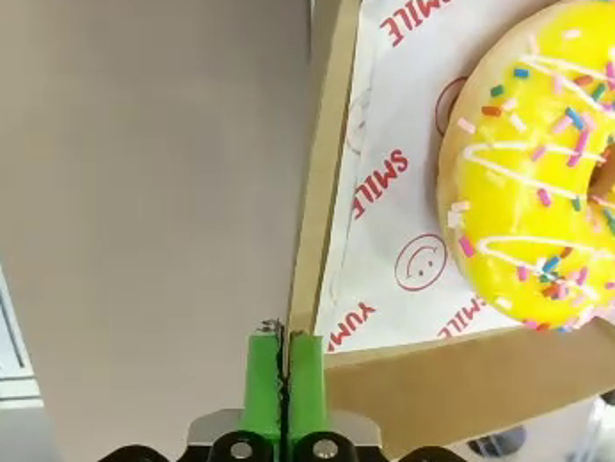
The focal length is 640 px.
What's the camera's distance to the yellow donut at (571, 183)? 5.9in
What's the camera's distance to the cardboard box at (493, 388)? 8.6in
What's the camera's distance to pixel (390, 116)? 6.4in
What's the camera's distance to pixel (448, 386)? 8.4in
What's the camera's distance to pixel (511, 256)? 6.2in
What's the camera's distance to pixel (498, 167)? 5.9in
